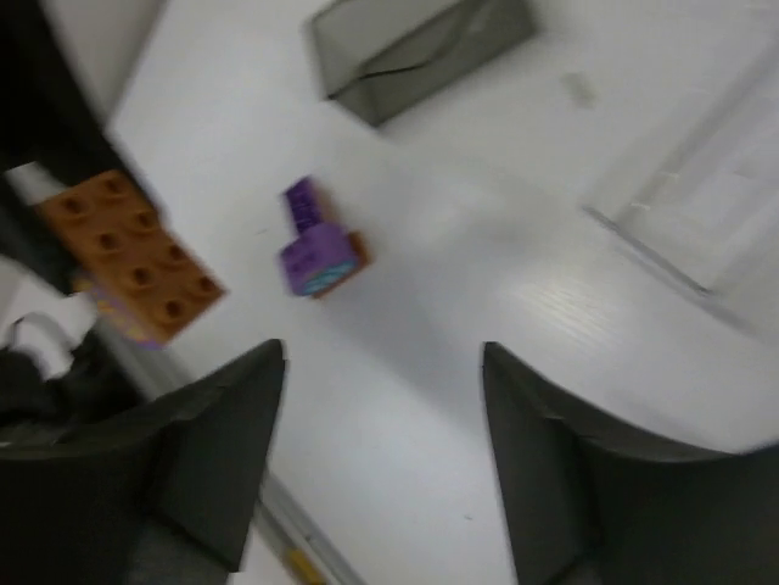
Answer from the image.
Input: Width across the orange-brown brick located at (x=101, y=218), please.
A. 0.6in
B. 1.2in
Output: B
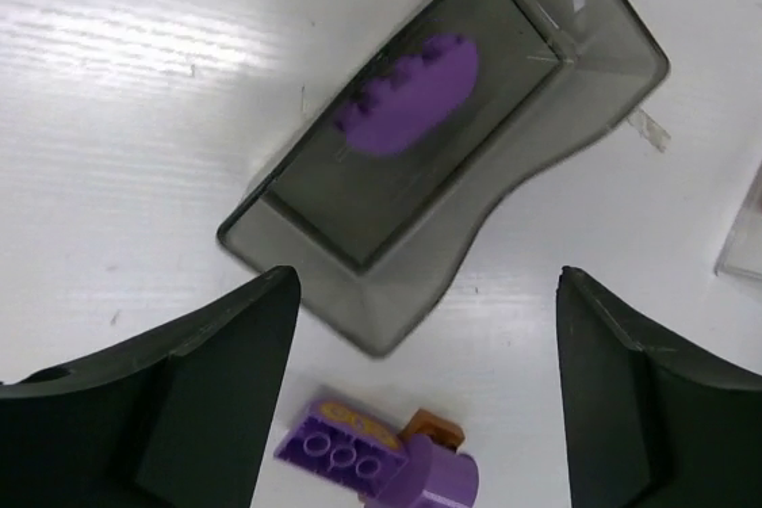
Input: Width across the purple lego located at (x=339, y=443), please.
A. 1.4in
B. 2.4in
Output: A
